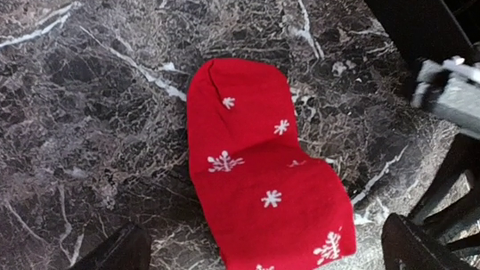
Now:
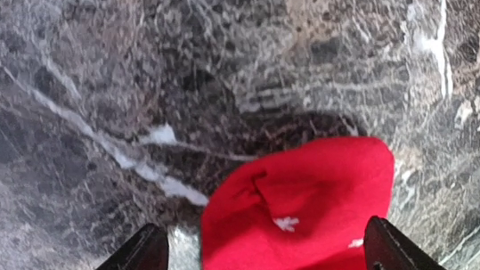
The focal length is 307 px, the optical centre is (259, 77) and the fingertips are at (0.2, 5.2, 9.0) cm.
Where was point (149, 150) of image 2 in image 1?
[162, 73]
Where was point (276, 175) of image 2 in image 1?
[221, 71]
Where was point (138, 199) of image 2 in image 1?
[155, 97]
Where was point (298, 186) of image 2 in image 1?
[233, 79]
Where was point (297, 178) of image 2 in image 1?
[233, 74]
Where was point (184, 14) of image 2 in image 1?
[177, 21]
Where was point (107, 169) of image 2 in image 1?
[141, 82]
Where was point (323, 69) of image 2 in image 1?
[240, 41]
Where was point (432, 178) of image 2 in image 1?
[327, 104]
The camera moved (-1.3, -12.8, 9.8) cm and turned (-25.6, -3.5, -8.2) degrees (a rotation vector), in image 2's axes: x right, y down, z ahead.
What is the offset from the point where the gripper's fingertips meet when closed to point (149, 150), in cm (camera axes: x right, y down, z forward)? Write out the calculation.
Same point in image 1: (162, 73)
Lens distortion: small
Without the rotation = (162, 73) rotated by (25.6, 3.5, 8.2) degrees = (184, -88)
Parallax in y = -88 - 150 = -238 px
Pixels from centre = -88 - 77 = -165 px
Depth = (focal length * move down - pixels from centre * move ahead) / parallax = (307 * (-12.8) - (-165) * 9.8) / (-238) = (-3929.6 - (-1617)) / (-238) = -2312.6 / (-238) = 9.7 cm
Right of the camera ≈ -3.7 cm
Down from the camera ≈ 2.5 cm
From the fingertips = (right, down, depth) - fingertips = (-3.7, 2.5, 9.7) - (0.2, 5.2, 9.0) = (-3.9, -2.7, 0.7) cm
Would the fingertips close on that exact spot? no
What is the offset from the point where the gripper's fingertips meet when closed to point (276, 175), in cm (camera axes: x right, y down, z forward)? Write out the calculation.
Same point in image 1: (221, 71)
Lens distortion: small
Without the rotation = (221, 71) rotated by (25.6, 3.5, 8.2) degrees = (249, -82)
Parallax in y = -82 - 175 = -257 px
Pixels from centre = -82 - 77 = -159 px
Depth = (focal length * move down - pixels from centre * move ahead) / parallax = (307 * (-12.8) - (-159) * 9.8) / (-257) = (-3929.6 - (-1558.2)) / (-257) = -2371.4 / (-257) = 9.2 cm
Right of the camera ≈ 0.5 cm
Down from the camera ≈ 3.1 cm
From the fingertips = (right, down, depth) - fingertips = (0.5, 3.1, 9.2) - (0.2, 5.2, 9.0) = (0.3, -2.1, 0.2) cm
Would the fingertips close on that exact spot? no
